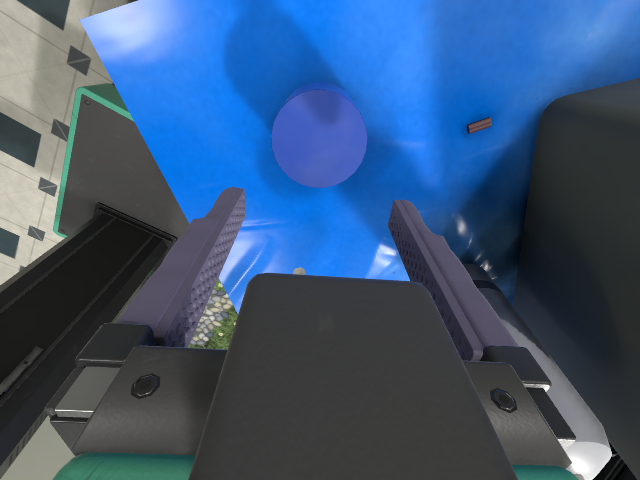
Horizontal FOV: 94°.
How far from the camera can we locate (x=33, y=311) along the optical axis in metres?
0.528

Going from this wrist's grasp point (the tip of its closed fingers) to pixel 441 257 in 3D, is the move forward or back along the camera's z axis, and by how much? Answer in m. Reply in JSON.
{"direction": "back", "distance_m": 0.051}

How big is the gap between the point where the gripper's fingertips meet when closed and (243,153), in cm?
12.4

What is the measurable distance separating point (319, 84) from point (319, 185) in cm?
7.0

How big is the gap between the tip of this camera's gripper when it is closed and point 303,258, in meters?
0.155

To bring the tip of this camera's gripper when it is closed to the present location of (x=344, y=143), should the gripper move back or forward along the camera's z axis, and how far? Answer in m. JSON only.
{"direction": "forward", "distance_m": 0.034}

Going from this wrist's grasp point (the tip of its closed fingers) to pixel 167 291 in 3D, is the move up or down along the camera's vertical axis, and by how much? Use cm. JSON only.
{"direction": "down", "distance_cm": 3.3}

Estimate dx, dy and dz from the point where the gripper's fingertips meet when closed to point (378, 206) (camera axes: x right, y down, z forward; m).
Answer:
(0.056, -0.014, 0.116)

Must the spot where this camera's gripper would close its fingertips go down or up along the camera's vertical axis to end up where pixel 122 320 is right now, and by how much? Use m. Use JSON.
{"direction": "down", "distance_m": 0.039}

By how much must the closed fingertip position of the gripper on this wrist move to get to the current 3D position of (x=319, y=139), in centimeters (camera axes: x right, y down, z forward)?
(0.0, -4.9, 3.2)

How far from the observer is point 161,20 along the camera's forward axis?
208 millimetres

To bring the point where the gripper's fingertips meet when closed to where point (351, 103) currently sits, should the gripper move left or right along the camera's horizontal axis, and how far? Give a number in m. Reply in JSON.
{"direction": "right", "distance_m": 0.021}

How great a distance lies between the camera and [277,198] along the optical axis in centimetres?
28.0

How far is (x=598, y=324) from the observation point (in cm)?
21.7

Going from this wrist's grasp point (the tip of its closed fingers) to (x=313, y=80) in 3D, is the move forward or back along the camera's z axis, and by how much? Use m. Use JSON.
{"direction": "forward", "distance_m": 0.061}

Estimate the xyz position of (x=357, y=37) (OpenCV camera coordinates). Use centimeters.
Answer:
(2.7, -14.5, 21.4)

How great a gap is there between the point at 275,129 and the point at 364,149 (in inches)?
2.40

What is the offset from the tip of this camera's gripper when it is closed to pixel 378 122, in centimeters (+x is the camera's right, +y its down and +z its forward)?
(4.8, -7.8, 7.6)

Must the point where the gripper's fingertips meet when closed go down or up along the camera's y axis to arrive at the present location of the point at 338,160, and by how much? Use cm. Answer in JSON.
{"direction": "up", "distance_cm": 3.7}

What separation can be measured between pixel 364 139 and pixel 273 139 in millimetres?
61
